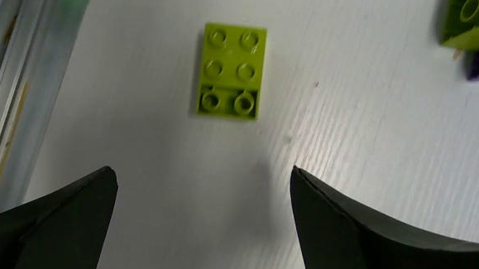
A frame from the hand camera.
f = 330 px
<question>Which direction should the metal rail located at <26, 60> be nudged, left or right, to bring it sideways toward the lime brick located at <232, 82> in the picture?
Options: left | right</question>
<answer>right</answer>
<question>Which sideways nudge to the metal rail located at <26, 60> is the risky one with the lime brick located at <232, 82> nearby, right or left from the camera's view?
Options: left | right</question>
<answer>right</answer>
